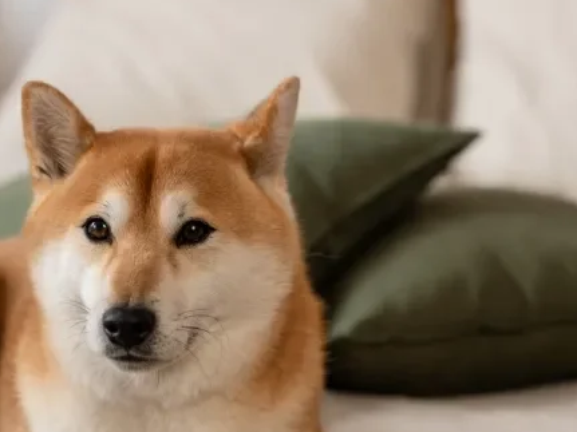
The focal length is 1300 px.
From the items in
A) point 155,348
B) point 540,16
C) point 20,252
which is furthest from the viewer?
point 540,16

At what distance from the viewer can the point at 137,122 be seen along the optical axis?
86.8 inches

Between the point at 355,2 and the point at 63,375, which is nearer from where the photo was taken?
the point at 63,375

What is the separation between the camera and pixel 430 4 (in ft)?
7.80

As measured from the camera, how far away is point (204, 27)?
2.31 meters

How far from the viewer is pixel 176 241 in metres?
0.95

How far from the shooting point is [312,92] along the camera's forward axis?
2181 mm

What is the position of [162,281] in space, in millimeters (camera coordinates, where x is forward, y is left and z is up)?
(914, 89, -46)

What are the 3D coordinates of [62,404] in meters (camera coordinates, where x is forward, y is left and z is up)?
(0.99, 0.17, -0.15)

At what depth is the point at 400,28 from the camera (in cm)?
229

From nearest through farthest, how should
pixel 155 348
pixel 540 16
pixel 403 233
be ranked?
pixel 155 348, pixel 403 233, pixel 540 16

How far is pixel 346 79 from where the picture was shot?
7.19ft

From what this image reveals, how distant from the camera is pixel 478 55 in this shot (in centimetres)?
222

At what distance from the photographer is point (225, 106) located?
222 cm

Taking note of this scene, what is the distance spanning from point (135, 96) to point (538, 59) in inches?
26.8

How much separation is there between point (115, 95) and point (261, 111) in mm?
1259

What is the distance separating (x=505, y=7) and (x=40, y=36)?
1158 mm

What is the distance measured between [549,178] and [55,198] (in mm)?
1213

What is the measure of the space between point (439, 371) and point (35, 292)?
19.9 inches

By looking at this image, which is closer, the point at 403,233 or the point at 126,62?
the point at 403,233

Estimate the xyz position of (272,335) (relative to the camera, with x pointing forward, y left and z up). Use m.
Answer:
(1.00, 0.01, -0.09)

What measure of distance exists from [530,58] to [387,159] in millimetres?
720

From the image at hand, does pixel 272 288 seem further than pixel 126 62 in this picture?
No
